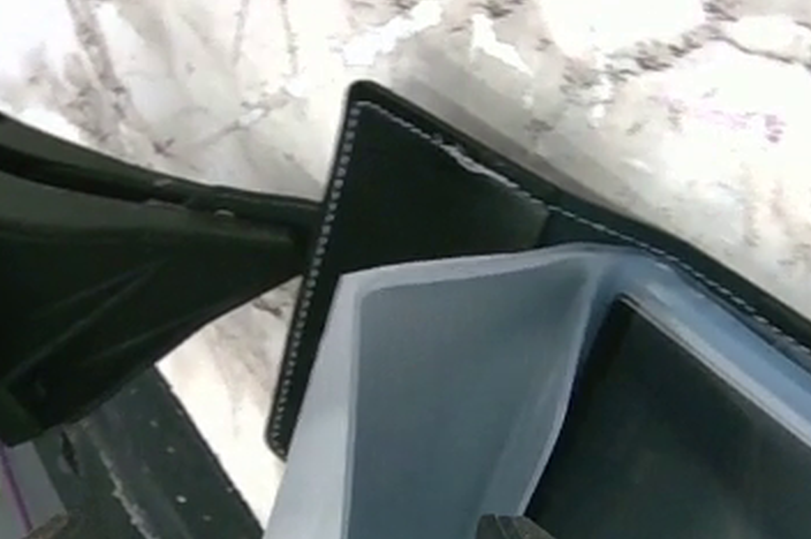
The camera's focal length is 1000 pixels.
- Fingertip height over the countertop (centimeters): 8.4
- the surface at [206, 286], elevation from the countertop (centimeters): 4.0
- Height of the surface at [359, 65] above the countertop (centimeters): 0.0
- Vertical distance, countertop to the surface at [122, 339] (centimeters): 6.0
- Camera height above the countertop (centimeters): 16.0
